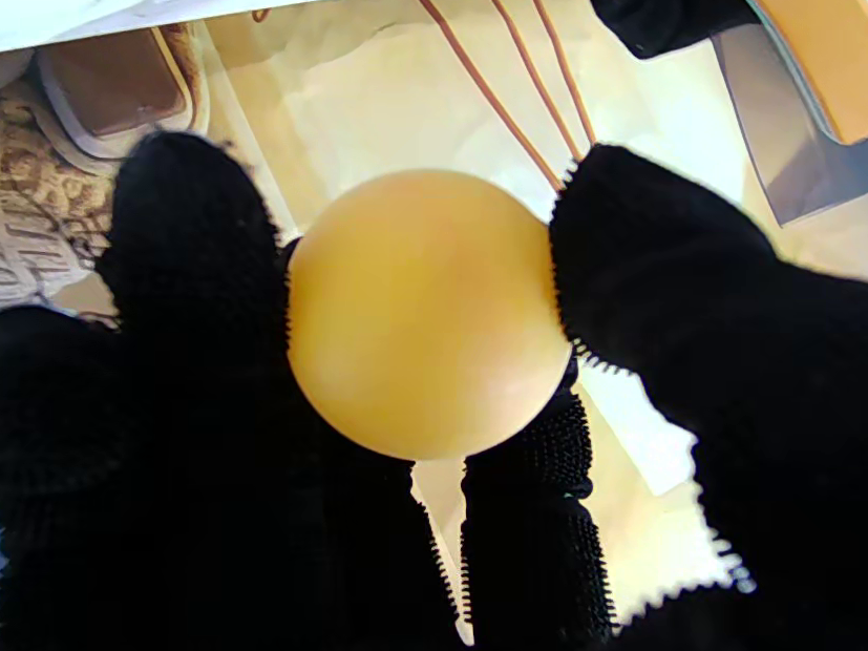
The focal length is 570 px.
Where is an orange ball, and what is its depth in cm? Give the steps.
Pixel: (428, 350)
Edges: (394, 174), (450, 457)
Size in pixels = sqrt((450 - 394)^2 + (457 - 174)^2) = 288 px
Actual size: about 4.8 cm
Depth = focal length * actual size / size in pixels = 570 * 4.8 / 288 = 9.5 cm
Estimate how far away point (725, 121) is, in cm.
73.4
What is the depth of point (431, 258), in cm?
8.8
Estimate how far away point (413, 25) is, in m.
0.57
